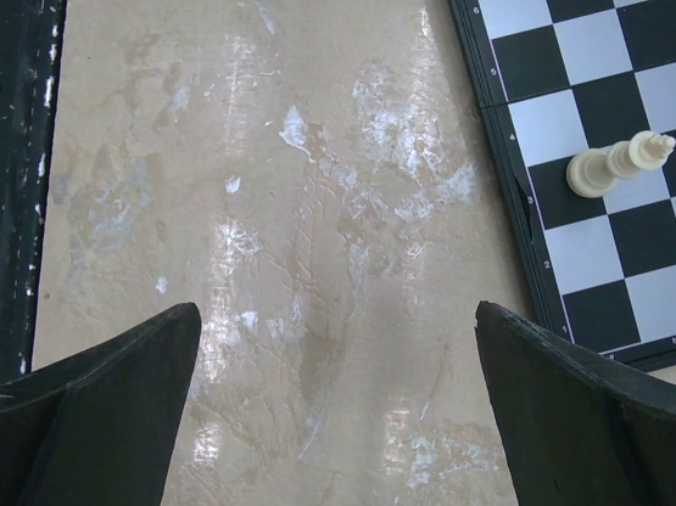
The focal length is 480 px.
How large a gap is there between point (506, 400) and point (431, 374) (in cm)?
15.2

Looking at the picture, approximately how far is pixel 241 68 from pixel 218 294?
0.132m

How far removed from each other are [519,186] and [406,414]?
0.461ft

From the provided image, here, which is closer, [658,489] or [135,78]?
[658,489]

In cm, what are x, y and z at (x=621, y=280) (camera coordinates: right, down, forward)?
(15.1, 1.5, 25.2)

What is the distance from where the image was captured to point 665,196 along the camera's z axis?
253 mm

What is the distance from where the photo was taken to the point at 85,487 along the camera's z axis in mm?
85

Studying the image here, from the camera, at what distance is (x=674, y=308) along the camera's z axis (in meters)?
0.251

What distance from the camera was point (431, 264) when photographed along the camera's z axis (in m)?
0.274

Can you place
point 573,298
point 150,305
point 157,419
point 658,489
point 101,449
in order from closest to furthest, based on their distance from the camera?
point 658,489, point 101,449, point 157,419, point 573,298, point 150,305

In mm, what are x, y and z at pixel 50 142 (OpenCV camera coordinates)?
(-167, -64, 277)

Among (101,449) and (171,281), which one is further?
(171,281)

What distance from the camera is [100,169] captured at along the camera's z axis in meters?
0.278

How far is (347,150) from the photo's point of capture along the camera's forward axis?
277 millimetres

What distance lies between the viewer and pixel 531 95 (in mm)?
257

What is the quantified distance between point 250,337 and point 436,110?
169 mm

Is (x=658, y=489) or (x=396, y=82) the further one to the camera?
(x=396, y=82)

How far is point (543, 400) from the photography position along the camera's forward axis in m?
0.099

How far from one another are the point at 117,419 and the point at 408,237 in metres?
0.202

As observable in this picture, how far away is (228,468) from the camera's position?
269 millimetres

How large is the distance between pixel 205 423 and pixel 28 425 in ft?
0.708

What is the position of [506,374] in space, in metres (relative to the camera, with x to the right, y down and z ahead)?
(0.043, 0.031, 0.122)

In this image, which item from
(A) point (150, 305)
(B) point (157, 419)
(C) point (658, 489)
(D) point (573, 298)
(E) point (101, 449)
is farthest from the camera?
(A) point (150, 305)
